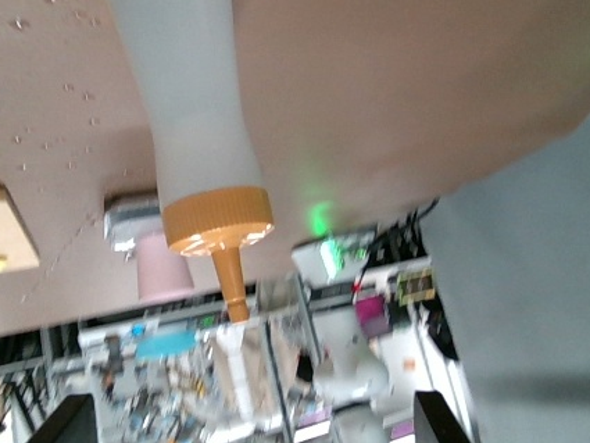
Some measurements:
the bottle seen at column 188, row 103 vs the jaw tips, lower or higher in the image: Higher
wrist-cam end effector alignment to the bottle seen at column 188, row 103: Left: 0.04 meters, then up: 0.10 meters
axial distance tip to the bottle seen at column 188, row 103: 0.12 meters
